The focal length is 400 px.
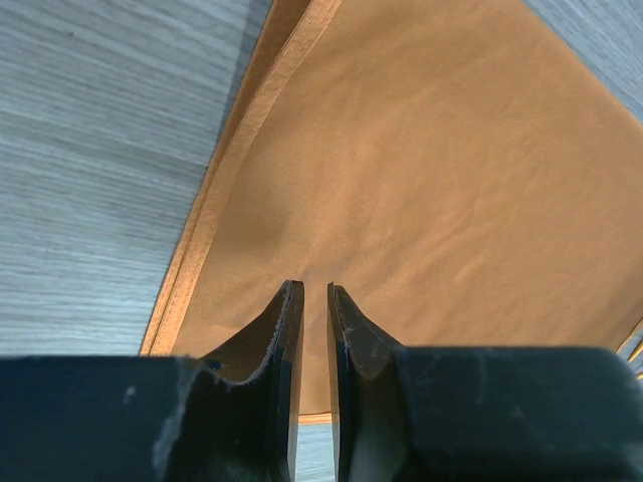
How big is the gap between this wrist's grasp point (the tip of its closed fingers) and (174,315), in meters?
0.06

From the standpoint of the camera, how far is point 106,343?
0.515 ft

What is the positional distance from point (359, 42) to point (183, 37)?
0.200 feet

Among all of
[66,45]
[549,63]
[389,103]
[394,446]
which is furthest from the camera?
[549,63]

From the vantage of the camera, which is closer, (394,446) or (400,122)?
(394,446)

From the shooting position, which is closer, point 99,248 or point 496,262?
point 99,248

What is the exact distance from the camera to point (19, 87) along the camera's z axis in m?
0.11

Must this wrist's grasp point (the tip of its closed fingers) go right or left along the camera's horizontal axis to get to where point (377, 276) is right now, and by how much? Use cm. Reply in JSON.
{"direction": "right", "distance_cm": 3.2}

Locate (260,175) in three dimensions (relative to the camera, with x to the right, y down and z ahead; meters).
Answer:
(-0.024, -0.026, 0.150)

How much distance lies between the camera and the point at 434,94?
0.546 feet

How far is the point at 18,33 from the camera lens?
0.10 metres

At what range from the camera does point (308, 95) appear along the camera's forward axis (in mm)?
143

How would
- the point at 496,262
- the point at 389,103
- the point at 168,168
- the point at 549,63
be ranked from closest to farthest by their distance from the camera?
the point at 168,168
the point at 389,103
the point at 549,63
the point at 496,262

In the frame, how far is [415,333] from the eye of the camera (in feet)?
0.81

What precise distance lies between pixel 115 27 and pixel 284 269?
0.353 ft

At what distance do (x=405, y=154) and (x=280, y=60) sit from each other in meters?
0.07

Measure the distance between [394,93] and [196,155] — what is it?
0.08m

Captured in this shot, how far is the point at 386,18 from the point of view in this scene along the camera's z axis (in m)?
0.14

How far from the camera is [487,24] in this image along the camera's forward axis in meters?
0.16

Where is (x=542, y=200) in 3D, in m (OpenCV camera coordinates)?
(0.133, -0.026, 0.237)

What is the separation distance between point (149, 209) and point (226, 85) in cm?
5.0

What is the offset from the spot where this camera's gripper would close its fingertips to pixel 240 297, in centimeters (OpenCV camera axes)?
(-3.3, 0.6, 2.5)

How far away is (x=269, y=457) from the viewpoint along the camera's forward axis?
0.07m

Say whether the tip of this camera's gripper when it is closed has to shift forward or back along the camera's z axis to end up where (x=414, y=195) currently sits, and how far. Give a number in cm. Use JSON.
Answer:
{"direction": "forward", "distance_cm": 4.0}

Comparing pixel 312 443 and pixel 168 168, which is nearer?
pixel 168 168

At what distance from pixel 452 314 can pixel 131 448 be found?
249 mm

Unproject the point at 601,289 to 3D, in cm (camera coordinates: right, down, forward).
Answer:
(24.3, 4.1, 34.0)
